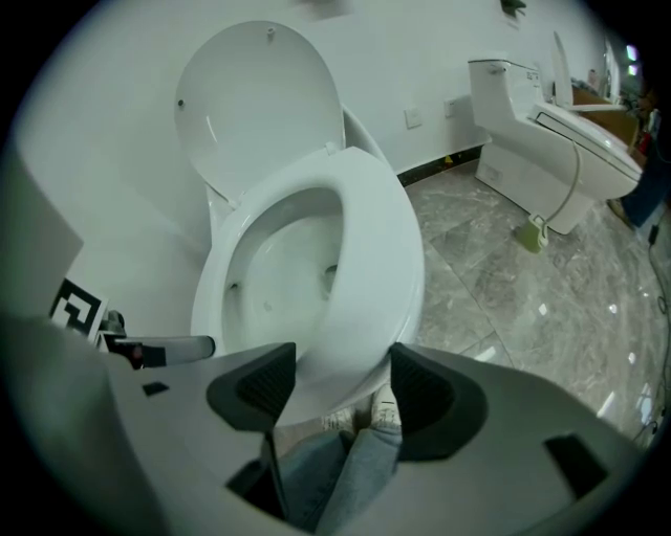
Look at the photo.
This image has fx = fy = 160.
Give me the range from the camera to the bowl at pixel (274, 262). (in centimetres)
It's about 36.2 centimetres away.

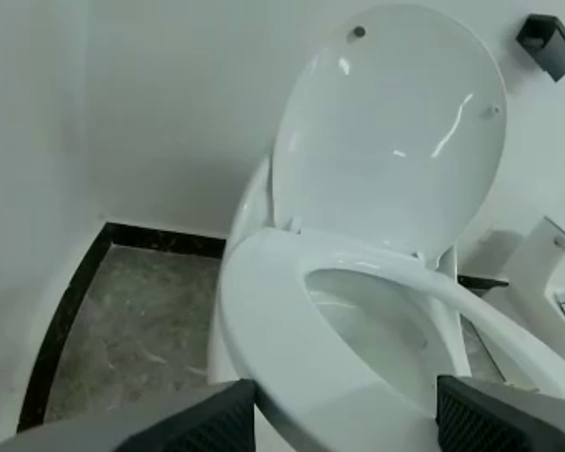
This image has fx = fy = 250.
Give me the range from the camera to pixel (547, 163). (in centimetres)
It's about 64.5 centimetres away.

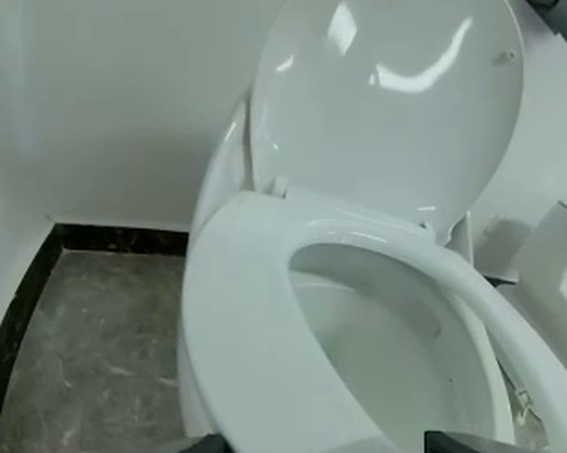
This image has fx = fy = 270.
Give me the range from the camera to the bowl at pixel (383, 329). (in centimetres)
It's about 40.6 centimetres away.

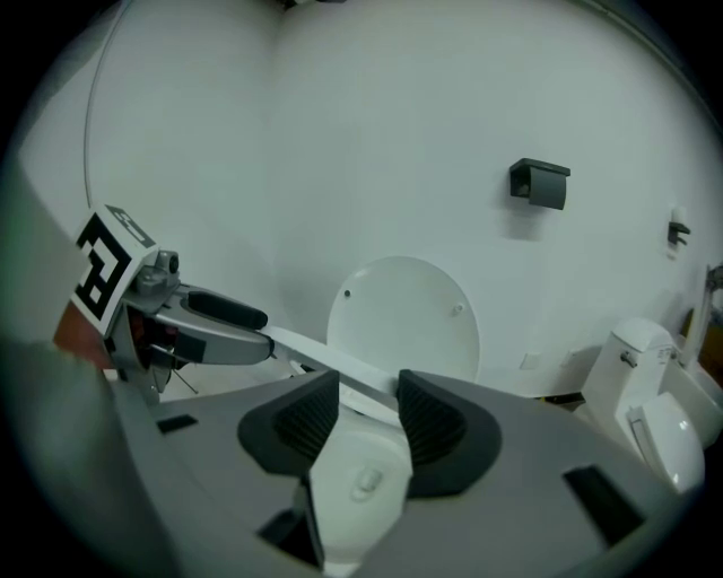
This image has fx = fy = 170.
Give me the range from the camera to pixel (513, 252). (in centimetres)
It's about 47.4 centimetres away.

